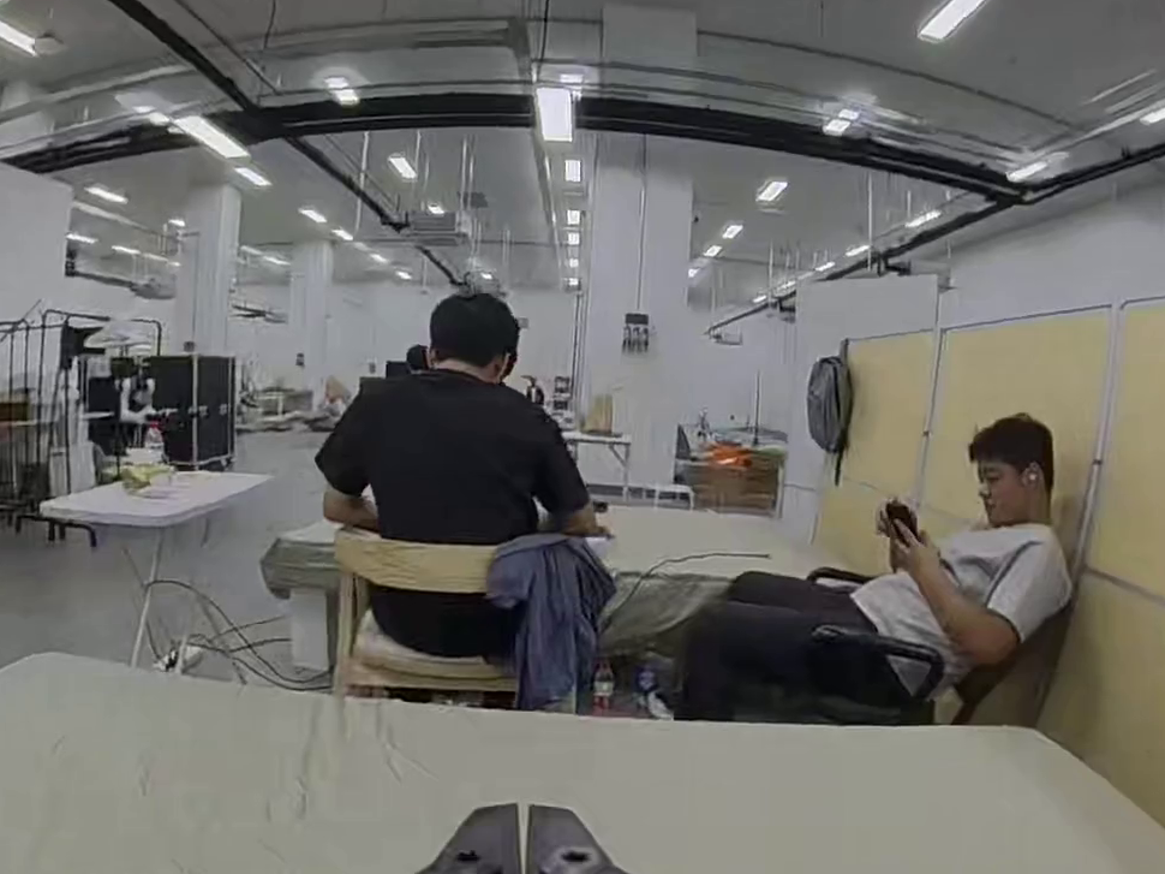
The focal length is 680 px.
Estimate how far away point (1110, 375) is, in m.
1.26
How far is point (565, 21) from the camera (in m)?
6.20
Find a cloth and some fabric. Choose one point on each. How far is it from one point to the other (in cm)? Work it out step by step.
Cloth: at (547, 578), depth ≈ 134.2 cm
Fabric: at (458, 457), depth ≈ 133.4 cm
Offset across the image ≈ 29.7 cm
Depth offset = 134.2 - 133.4 = 0.8 cm
Straight-line distance = √(offset across the image² + depth offset²) = √(29.7² + 0.8²) = 29.7 cm
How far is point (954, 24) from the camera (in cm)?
472.3
